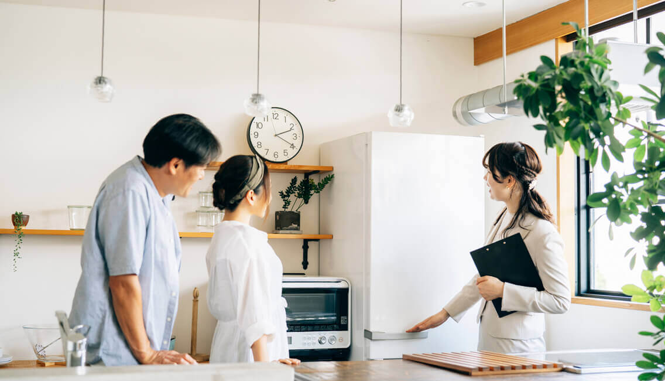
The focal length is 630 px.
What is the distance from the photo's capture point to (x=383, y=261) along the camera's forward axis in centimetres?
318

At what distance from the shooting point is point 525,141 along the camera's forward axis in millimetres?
3684

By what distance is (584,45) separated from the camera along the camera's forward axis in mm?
1015

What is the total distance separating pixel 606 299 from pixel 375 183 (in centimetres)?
131

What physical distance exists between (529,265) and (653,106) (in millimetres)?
1562

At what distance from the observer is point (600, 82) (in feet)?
3.18

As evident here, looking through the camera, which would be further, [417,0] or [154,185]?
[417,0]

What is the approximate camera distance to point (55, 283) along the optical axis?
3395 mm

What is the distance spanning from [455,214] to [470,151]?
353mm

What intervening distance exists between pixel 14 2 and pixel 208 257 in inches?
88.7

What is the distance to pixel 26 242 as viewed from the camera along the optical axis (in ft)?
11.1

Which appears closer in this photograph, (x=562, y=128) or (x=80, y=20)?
(x=562, y=128)

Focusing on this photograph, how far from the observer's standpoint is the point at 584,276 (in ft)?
11.1

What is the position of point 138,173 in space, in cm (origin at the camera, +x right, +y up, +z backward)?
(-50, 4, -163)

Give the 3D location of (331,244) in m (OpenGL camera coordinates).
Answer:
(-0.01, -0.31, -3.62)

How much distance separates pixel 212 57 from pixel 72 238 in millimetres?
1285

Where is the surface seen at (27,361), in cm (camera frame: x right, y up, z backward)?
(-153, -86, -318)

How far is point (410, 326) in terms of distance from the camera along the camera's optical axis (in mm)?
3201

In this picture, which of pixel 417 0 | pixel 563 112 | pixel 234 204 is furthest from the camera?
pixel 417 0

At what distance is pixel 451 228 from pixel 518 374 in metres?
1.57

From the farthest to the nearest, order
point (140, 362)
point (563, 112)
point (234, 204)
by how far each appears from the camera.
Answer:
point (234, 204)
point (140, 362)
point (563, 112)

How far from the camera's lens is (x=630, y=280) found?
315 centimetres

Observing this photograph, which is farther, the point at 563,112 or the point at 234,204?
the point at 234,204
